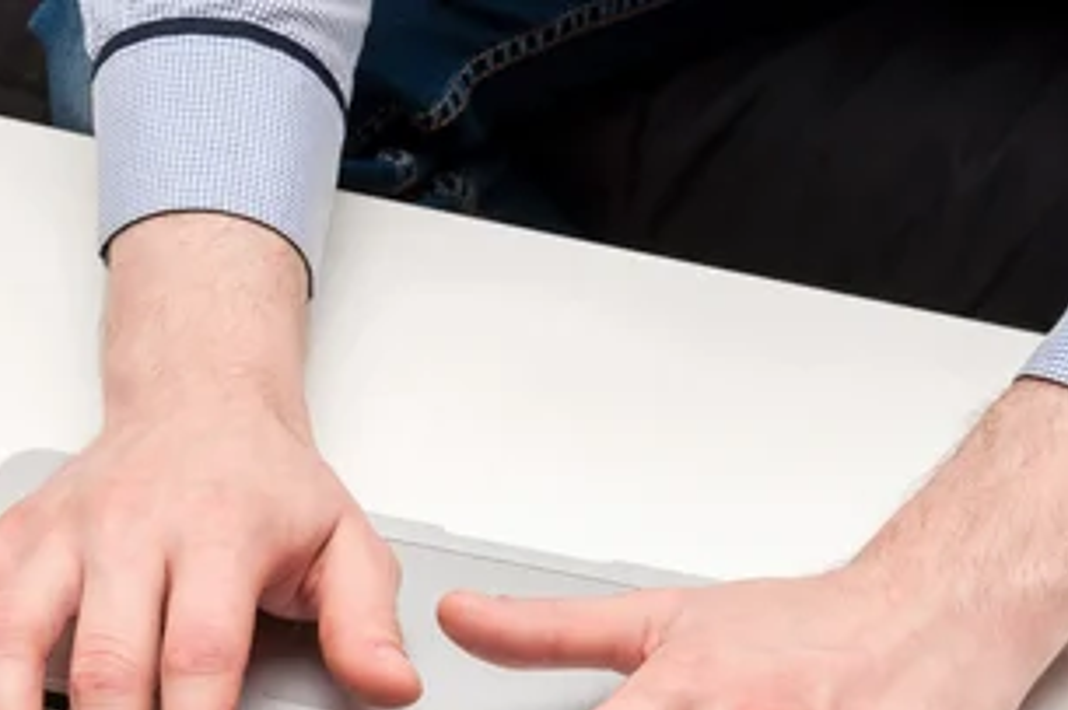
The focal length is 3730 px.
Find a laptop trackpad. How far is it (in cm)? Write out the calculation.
Pixel: (446, 662)
Endpoints: (250, 673), (614, 673)
Apparent span = 614 - 250 = 364 px
Actual span ≈ 9.6 cm
Distance from the camera = focal length * actual span / apparent span = 3730 * 9.6 / 364 = 98.4 cm
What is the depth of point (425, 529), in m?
1.037
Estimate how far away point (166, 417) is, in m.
1.037
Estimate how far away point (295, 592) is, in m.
1.006
